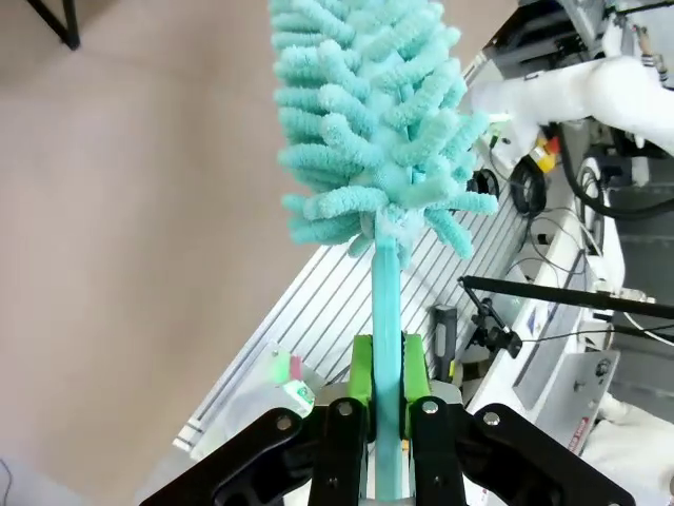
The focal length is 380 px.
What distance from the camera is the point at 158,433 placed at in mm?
381

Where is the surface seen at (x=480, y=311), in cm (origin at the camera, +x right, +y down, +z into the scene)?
(30.7, 11.4, 78.3)

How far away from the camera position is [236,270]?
420 millimetres

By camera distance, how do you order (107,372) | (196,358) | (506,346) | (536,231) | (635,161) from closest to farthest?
(107,372), (196,358), (506,346), (536,231), (635,161)

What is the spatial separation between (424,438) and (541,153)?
0.975 m

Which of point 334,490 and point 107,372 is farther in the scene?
point 107,372

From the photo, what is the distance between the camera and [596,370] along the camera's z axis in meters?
0.801

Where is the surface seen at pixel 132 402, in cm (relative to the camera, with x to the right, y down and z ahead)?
(-23.1, 16.1, 36.4)

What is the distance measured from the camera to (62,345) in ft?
1.055

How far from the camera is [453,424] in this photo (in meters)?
0.100

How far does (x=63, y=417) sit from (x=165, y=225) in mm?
253

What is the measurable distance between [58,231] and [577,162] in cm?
116.1

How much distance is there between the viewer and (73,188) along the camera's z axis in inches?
12.52

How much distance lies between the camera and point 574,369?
874mm

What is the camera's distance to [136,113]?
343 mm

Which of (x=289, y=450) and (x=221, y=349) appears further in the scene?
(x=221, y=349)

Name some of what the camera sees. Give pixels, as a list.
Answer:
- duster [369,117]

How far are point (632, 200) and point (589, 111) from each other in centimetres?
295.7
